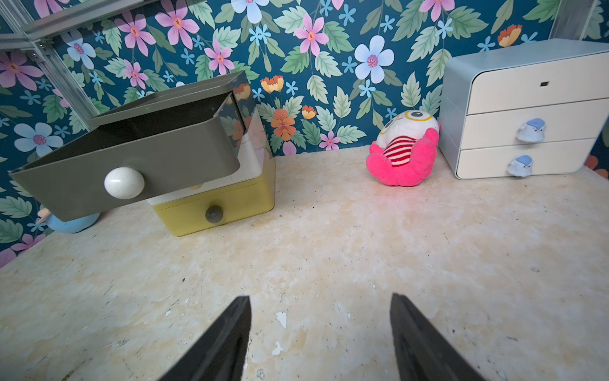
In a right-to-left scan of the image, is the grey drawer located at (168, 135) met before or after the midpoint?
After.
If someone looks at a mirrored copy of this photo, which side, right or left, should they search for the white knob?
Right.
